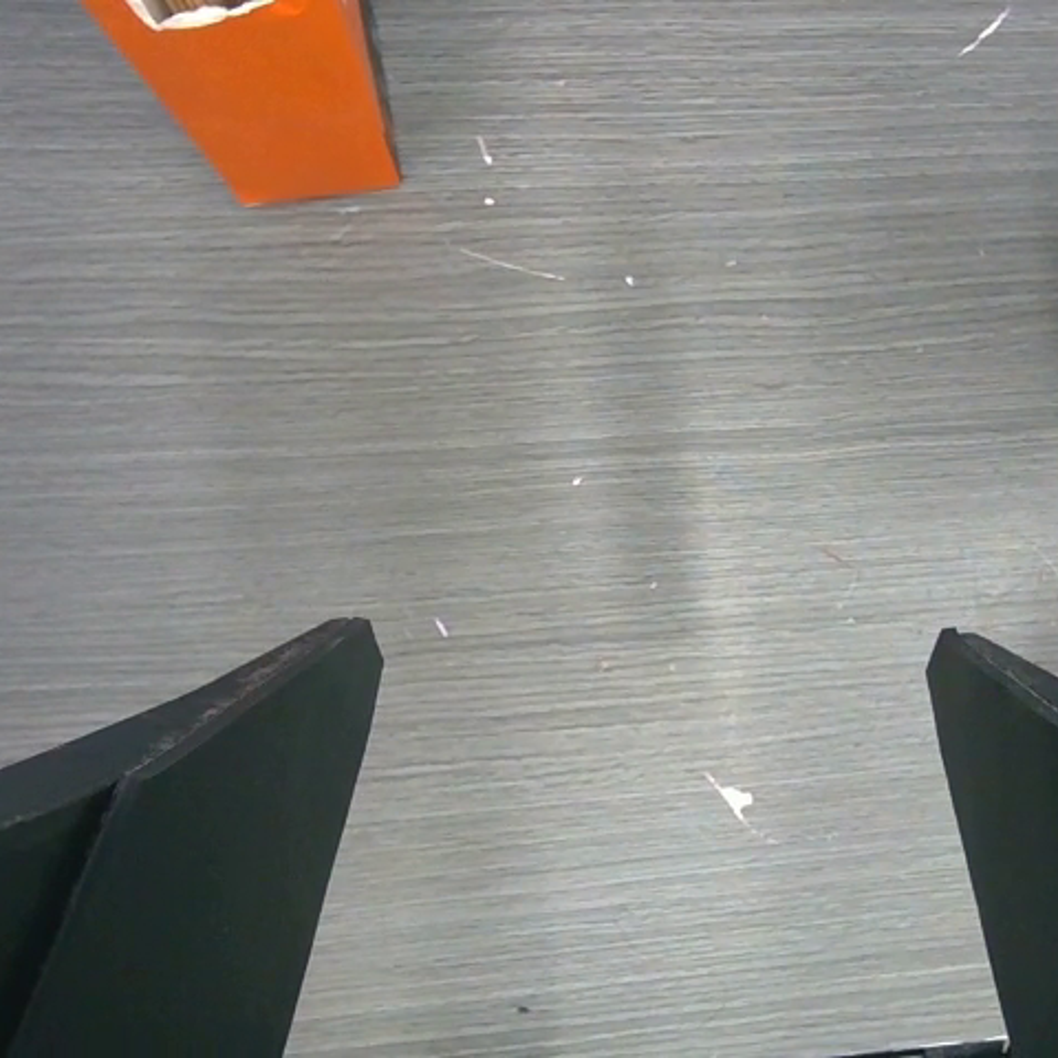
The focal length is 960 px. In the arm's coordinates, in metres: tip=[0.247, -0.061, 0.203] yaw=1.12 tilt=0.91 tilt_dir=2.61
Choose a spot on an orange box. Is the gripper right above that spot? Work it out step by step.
Orange box: at (256, 67)
Going straight down, the gripper lands at: (606, 604)
Offset right in the image ≈ -0.089 m
Offset up in the image ≈ 0.135 m
Image right, in the arm's axes = (cos(yaw), sin(yaw)) = (cos(1.12), sin(1.12)) = (0.436, 0.900)
Image up, in the arm's axes = (-sin(yaw), cos(yaw)) = (-0.900, 0.436)
Move = offset right · image right + offset up · image up = -0.089 · (0.436, 0.900) + 0.135 · (-0.900, 0.436) = (-0.160, -0.021) m
Target = tip + move = (0.247, -0.061) + (-0.160, -0.021) = (0.087, -0.082) m
Distance to move = √((-0.160)² + (-0.021)²) = 0.161 m
Lined up (within 0.02 m)? 0.161 ≥ 0.02, so no
